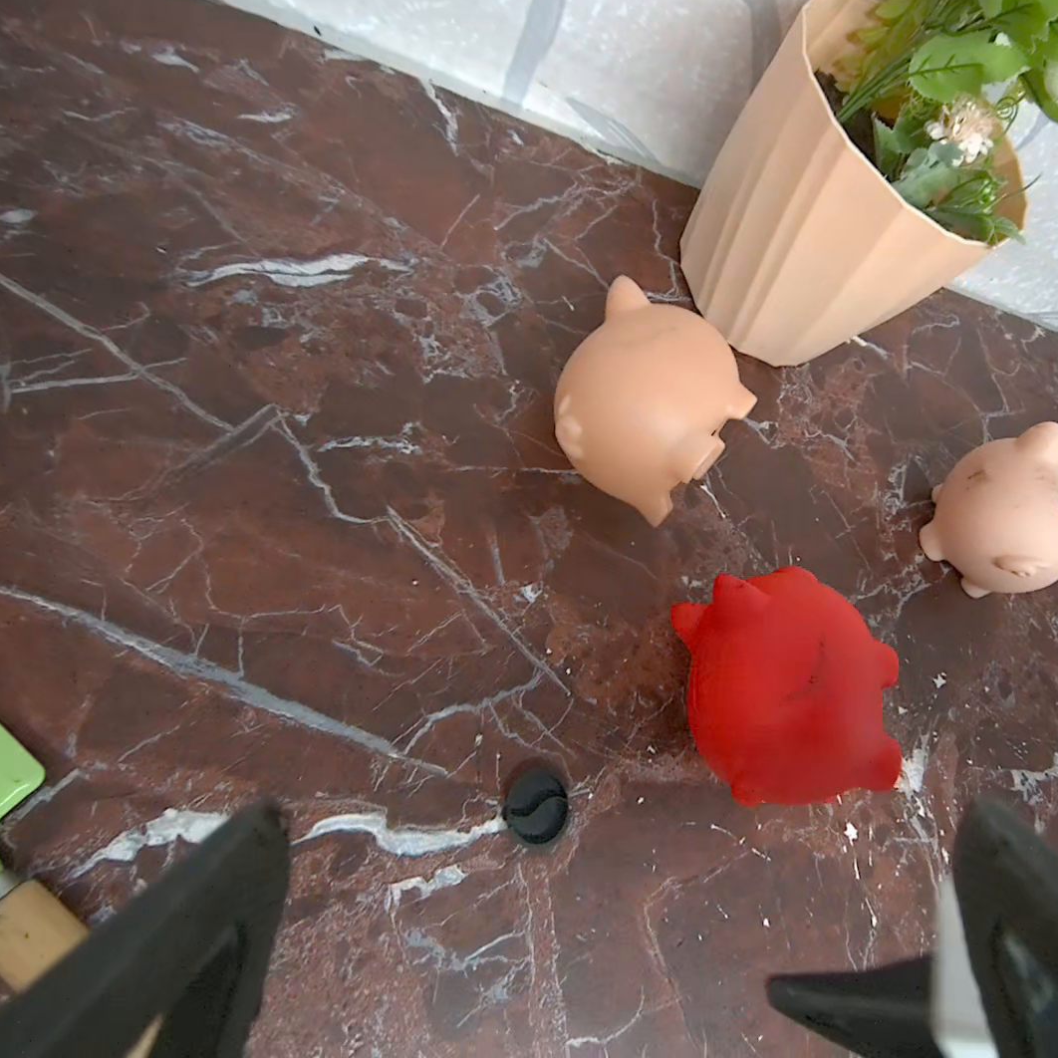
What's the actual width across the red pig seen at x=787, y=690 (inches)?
4.5 inches

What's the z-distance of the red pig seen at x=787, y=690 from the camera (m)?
0.332 metres

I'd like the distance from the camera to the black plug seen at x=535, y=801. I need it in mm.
345 millimetres

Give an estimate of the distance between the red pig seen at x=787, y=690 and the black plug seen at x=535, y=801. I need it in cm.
13.9 centimetres

